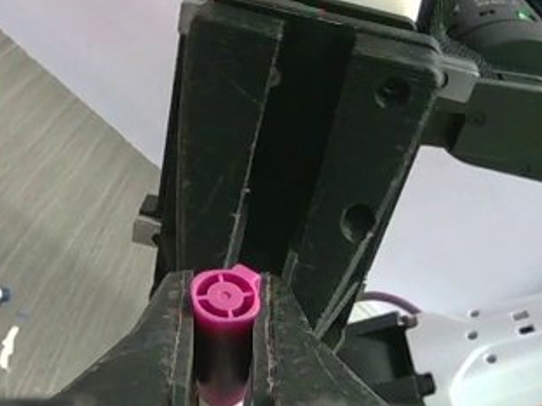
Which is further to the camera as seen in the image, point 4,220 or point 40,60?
point 40,60

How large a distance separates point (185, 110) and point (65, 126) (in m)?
0.434

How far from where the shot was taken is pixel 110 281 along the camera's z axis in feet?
1.626

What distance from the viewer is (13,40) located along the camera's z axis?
1.955 feet

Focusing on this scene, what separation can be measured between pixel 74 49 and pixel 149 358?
1.955 feet

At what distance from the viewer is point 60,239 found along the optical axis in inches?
19.00

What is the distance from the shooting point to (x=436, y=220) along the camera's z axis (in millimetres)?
720

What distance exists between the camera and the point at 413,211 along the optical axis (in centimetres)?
72.0

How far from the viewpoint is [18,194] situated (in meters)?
0.480

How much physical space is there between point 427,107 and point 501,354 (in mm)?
266

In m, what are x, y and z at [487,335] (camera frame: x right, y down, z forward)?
(0.125, 0.077, 0.403)

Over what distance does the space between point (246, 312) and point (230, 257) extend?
0.184 feet

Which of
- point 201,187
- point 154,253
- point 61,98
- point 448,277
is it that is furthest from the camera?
point 448,277

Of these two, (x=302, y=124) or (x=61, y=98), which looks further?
(x=61, y=98)

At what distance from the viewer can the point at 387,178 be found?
17.1 cm

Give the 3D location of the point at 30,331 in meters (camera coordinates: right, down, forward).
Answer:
(-0.149, 0.080, 0.412)

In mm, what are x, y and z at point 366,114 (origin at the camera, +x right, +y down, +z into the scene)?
(23, -21, 166)

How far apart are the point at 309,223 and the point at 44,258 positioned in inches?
13.12

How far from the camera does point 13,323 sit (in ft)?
1.332

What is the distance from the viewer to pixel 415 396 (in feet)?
1.274

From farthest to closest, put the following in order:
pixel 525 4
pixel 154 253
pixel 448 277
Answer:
pixel 448 277, pixel 154 253, pixel 525 4

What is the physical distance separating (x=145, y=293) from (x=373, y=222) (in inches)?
14.53

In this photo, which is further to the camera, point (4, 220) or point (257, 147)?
point (4, 220)
